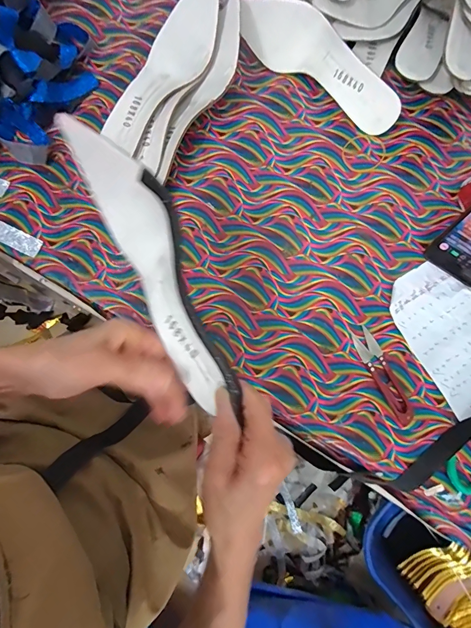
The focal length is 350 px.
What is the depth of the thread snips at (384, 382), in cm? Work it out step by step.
Opposite edges: (352, 332), (407, 425)
Real span ≈ 12.6 cm
Span in pixels = √((407 - 352)² + (425 - 332)²) = 108 px
Depth = focal length · real span / span in pixels = 350 · 12.6 / 108 = 40.8 cm
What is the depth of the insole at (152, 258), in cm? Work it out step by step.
Opposite edges: (98, 134), (242, 427)
Real span ≈ 27.3 cm
Span in pixels = √((242 - 98)² + (427 - 134)²) = 326 px
Depth = focal length · real span / span in pixels = 350 · 27.3 / 326 = 29.3 cm
